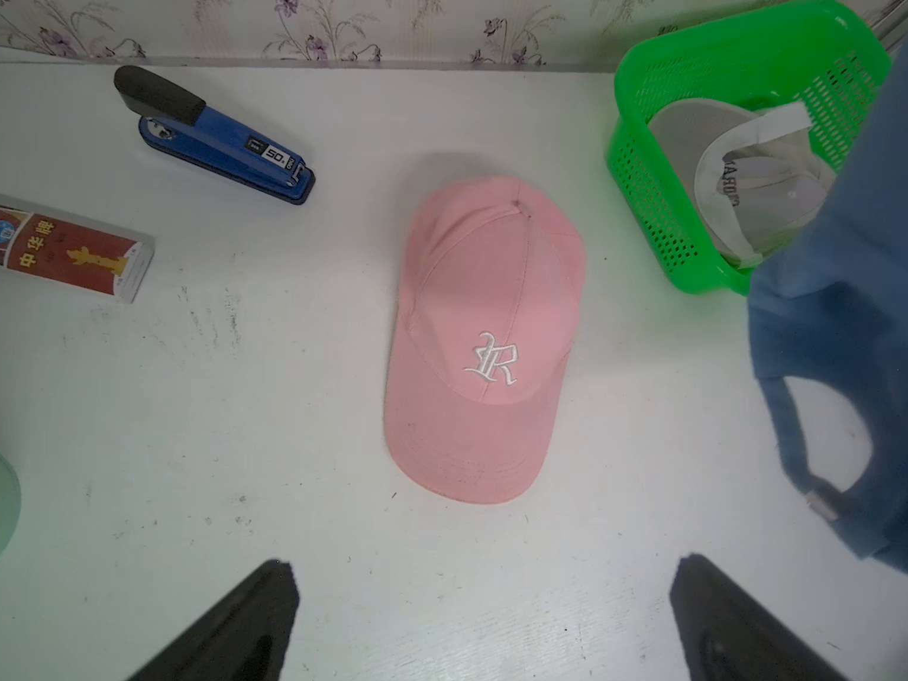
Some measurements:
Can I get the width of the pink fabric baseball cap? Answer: 156 millimetres
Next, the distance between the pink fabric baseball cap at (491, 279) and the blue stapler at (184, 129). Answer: 295 millimetres
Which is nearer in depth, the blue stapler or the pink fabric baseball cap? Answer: the pink fabric baseball cap
